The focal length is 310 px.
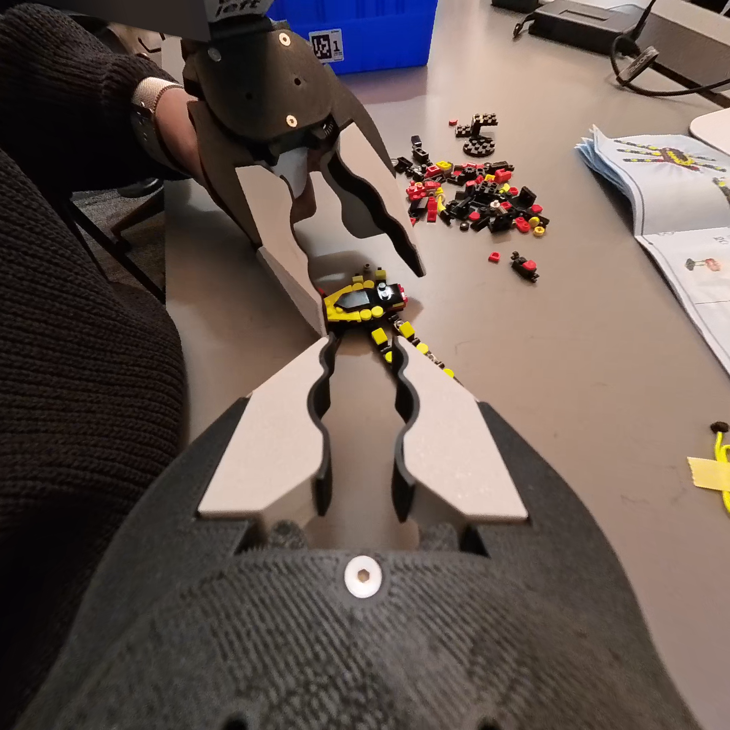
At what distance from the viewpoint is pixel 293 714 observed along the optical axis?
0.04 m

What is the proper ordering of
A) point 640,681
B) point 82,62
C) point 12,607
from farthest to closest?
1. point 82,62
2. point 12,607
3. point 640,681

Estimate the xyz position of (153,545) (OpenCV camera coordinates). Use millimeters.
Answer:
(-40, 34, 57)

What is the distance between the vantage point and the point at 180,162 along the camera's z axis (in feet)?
0.72

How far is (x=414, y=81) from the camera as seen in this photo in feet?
1.29

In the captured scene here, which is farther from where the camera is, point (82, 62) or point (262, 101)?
point (82, 62)

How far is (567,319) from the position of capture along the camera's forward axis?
0.22m

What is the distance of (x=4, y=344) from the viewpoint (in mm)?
121

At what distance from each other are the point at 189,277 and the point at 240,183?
0.429 feet

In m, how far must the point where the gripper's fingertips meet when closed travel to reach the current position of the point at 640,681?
0.13

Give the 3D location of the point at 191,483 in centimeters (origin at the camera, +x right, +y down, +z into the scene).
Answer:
(-3.9, 2.6, 6.9)

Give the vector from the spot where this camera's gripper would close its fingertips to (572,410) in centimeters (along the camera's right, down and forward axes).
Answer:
(12.6, 4.2, 3.3)

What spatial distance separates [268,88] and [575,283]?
0.23m

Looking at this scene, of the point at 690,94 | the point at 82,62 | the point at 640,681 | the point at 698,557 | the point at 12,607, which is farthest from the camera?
the point at 690,94

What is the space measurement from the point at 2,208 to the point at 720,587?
1.189 ft

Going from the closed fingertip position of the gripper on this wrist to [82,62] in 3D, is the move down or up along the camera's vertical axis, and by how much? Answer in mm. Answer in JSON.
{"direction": "up", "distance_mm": 187}

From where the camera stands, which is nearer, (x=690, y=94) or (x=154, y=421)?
(x=154, y=421)

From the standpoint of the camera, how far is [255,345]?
0.22 metres

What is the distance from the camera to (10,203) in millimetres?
134

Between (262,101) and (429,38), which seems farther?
(429,38)

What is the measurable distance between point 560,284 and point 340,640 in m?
0.26

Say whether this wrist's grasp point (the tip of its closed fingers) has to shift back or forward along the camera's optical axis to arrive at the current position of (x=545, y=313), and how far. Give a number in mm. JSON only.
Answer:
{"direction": "forward", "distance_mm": 67}

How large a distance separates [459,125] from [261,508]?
1.345ft

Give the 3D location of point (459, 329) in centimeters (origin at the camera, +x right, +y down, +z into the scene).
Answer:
(6.7, -2.5, 21.9)

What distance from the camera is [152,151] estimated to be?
225 mm

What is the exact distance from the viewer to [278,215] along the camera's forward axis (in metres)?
0.17

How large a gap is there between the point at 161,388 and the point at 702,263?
0.38m
